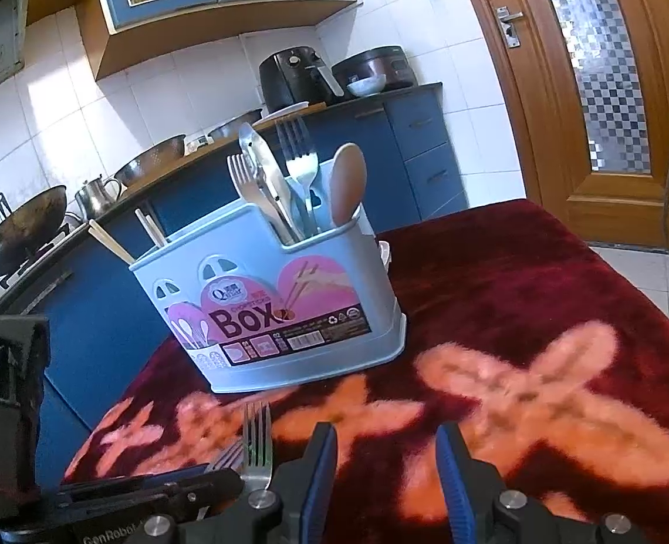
### distance camera the spot at column 398, row 355
I need it in centimeters.
It's about 25.5 cm away.

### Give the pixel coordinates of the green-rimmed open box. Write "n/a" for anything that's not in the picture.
n/a

### Could you estimate how far the box at column 277, row 309 is from the camera, in centimeters? Write "n/a" for anything that's not in the picture.
Roughly 24.7 cm from the viewpoint.

### How far is the spot at column 632, row 265 from where the picture was taken, in centimeters?
The spot at column 632, row 265 sits about 103.5 cm away.

